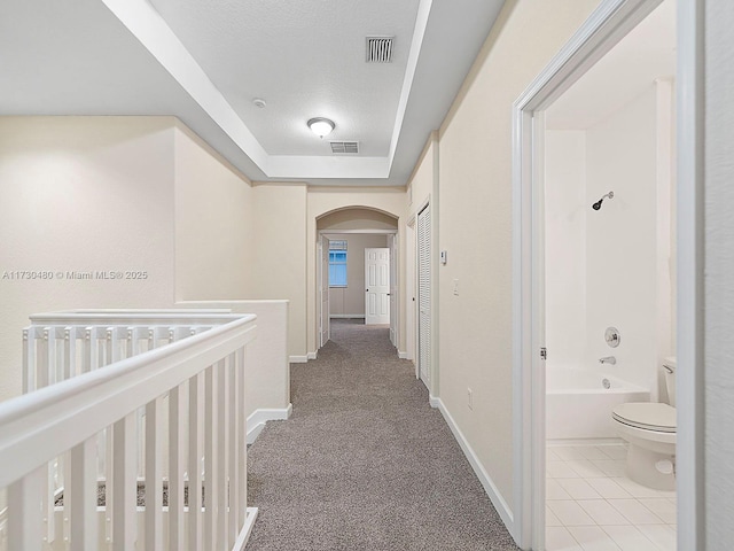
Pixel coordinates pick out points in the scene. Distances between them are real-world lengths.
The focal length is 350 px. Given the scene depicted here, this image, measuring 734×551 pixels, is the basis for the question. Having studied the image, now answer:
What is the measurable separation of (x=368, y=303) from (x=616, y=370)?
6346mm

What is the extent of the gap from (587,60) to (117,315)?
2.39 meters

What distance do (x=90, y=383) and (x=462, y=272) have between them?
2.13 m

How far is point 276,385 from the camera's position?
2.95 metres

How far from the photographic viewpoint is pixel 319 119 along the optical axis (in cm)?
351

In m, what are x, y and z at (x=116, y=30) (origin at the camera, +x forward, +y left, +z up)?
(1.84, 1.31, 1.28)

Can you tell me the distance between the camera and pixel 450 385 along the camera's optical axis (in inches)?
108

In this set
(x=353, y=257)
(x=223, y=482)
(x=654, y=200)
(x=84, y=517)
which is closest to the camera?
(x=84, y=517)

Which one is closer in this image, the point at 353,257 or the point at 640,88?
the point at 640,88

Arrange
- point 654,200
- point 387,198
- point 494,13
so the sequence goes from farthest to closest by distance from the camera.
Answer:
point 387,198 → point 654,200 → point 494,13

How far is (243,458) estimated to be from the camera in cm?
158

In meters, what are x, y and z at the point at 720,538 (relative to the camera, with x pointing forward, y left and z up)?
(0.65, -0.66, -0.49)

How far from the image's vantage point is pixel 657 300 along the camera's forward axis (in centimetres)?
244

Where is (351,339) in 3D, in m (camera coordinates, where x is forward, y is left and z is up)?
(6.66, 0.29, -1.20)

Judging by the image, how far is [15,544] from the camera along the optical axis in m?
0.53

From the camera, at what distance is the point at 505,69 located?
1715 mm

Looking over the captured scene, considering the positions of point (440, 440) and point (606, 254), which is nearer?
point (440, 440)

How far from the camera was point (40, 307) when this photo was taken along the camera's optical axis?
9.12ft

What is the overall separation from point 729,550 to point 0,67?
12.3ft

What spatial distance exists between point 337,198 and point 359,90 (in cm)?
215

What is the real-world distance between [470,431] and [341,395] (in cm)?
157

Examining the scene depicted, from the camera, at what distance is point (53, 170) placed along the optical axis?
110 inches

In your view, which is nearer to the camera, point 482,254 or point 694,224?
point 694,224
